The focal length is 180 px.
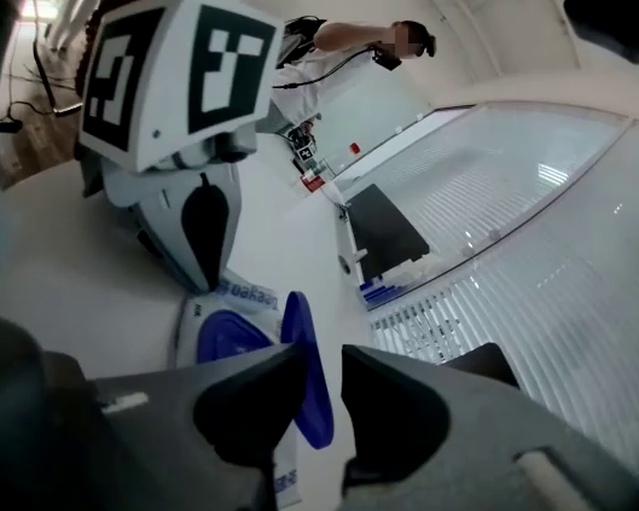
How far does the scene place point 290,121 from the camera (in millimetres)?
743

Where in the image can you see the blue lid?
(303, 407)

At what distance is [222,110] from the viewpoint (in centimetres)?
6.3

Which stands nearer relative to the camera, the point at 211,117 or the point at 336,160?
the point at 211,117

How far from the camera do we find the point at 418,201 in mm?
750

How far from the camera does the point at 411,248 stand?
53.8 cm

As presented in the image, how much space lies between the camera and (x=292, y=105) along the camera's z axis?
26.67 inches

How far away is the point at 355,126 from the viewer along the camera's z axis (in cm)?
184.8

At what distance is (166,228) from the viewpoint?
8.9cm

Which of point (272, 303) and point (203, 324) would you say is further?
point (272, 303)

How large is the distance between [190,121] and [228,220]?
0.102 metres

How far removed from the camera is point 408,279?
0.454 meters

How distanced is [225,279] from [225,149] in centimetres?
13.2

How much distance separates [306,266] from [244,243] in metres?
0.145

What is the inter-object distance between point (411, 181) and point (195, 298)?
1061 millimetres

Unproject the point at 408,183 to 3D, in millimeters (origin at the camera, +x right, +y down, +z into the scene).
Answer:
(491, -398, 899)

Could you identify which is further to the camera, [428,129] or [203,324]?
[428,129]

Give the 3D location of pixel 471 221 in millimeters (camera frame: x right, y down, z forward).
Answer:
(490, -107, 478)
